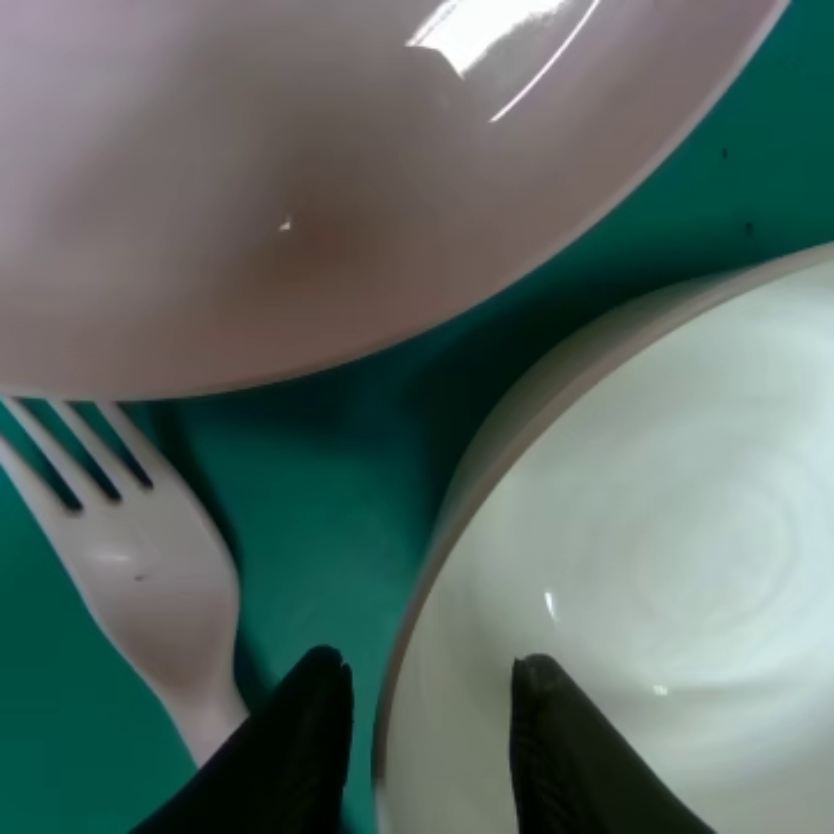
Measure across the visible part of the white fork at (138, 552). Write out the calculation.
Physical span ≈ 2.4 cm
Edge pixels: (80, 588), (202, 513)
Apparent span = √((202 - 80)² + (588 - 513)²) = 143 px
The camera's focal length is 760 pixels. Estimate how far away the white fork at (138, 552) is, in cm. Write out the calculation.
Depth = focal length · physical span / apparent span = 760 · 2.4 / 143 = 12.8 cm
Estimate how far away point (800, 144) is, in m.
0.112
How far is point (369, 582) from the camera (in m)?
0.130
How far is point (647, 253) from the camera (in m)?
0.116
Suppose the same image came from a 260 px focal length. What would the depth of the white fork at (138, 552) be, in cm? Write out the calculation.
Depth = focal length · physical span / apparent span = 260 · 2.4 / 143 = 4.4 cm
